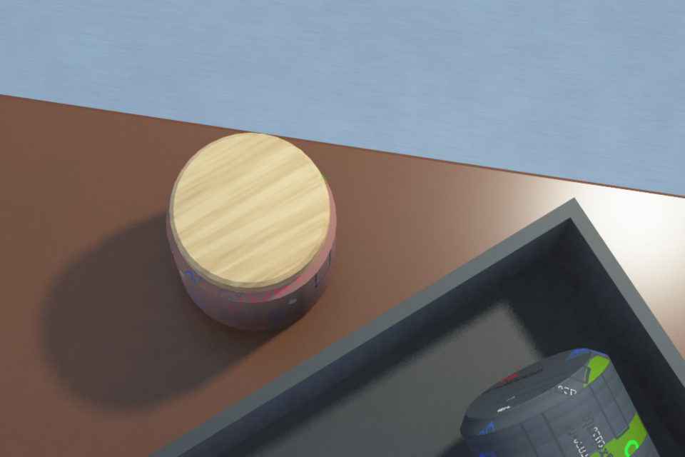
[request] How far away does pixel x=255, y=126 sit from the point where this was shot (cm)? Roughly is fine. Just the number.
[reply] 165
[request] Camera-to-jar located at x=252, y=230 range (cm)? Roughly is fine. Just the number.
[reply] 76
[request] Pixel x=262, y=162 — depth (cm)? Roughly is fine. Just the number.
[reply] 77
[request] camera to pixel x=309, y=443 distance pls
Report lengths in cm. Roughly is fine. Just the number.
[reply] 83
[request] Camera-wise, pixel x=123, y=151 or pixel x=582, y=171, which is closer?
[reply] pixel x=123, y=151
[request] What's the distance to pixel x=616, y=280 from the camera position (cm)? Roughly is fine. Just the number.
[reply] 78
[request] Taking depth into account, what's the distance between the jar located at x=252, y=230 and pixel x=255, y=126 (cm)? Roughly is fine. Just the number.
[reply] 89
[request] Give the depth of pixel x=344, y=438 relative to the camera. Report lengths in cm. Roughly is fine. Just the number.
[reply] 83
